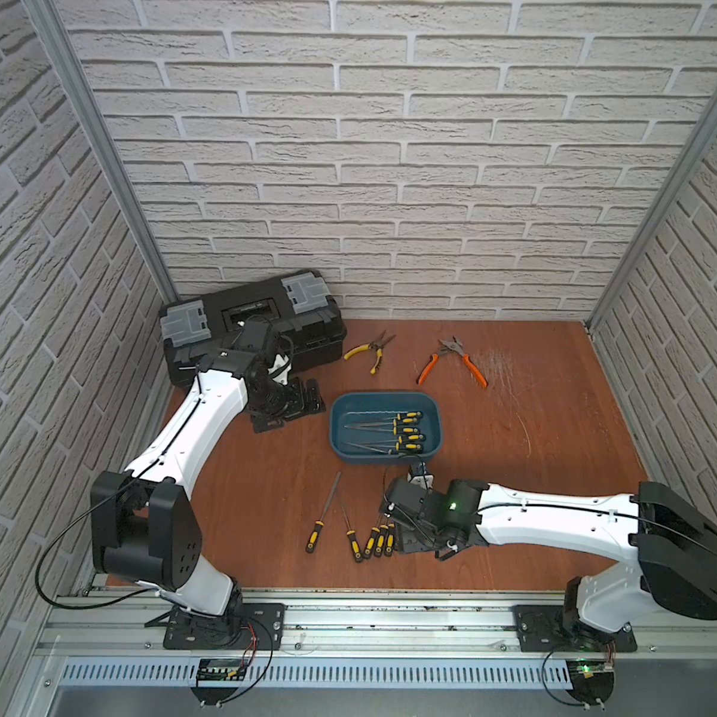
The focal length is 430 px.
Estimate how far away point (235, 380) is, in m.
0.574
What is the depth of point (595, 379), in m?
1.115
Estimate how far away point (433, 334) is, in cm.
120.8
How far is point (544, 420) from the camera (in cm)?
103.4
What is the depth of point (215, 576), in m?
0.618
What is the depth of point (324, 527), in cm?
86.5
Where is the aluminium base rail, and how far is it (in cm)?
(354, 642), 74.6 cm
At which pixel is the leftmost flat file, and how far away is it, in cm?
(312, 541), 84.0 cm
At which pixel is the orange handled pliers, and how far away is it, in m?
(446, 348), 1.163 m
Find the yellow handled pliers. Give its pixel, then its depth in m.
(379, 343), 1.173 m
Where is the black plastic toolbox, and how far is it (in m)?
(195, 330), 0.961 m
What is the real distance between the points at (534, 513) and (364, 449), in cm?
49.1
